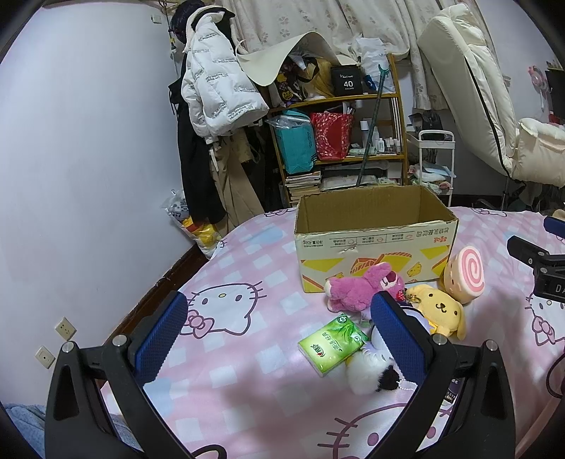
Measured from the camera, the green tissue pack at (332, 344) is 23 centimeters away.
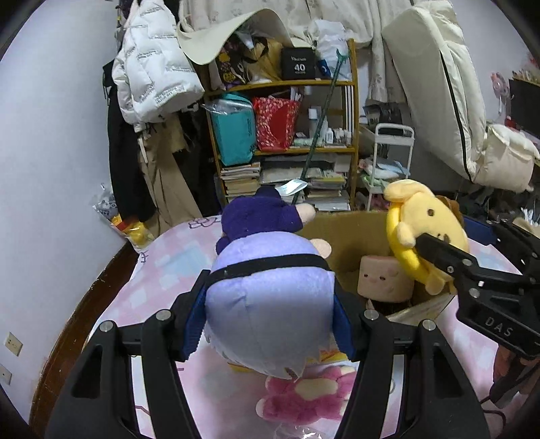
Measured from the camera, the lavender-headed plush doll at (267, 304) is 8 centimeters away.
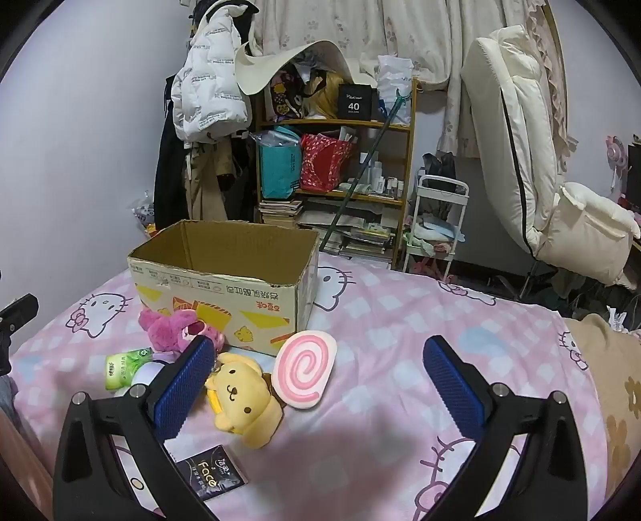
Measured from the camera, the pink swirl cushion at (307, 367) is 22 centimeters away.
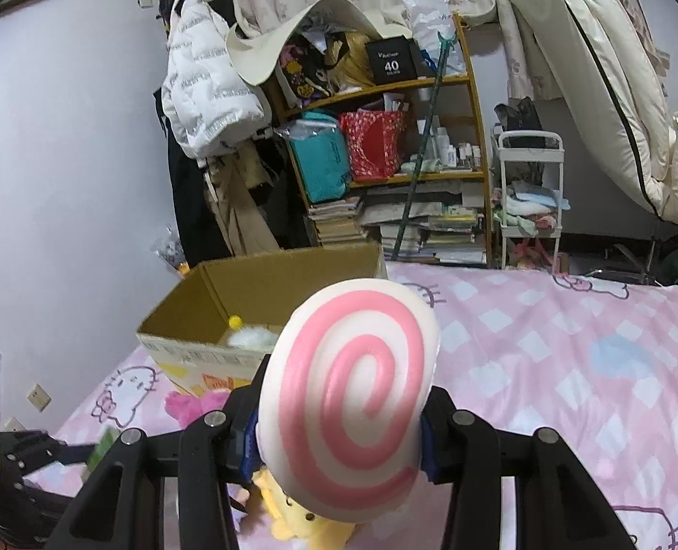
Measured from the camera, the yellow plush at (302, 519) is 16 centimeters away.
